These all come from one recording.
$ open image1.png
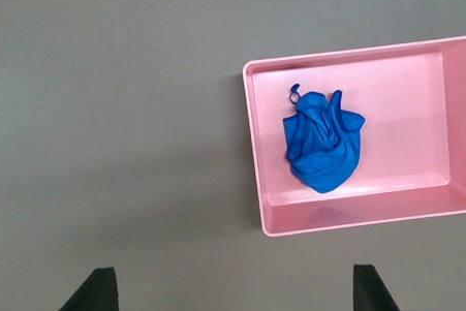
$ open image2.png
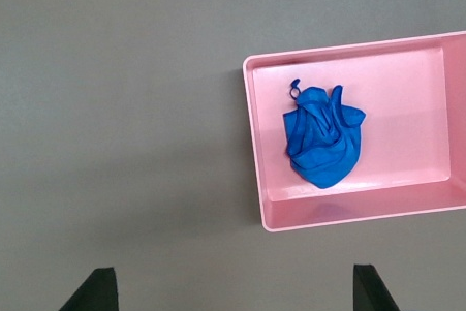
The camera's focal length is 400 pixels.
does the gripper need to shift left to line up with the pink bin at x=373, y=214 no
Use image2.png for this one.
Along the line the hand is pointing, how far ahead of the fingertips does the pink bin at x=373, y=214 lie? about 39.3cm
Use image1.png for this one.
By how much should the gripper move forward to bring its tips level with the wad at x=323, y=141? about 43.7cm
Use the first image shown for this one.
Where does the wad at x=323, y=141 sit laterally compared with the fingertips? right by 10.8cm
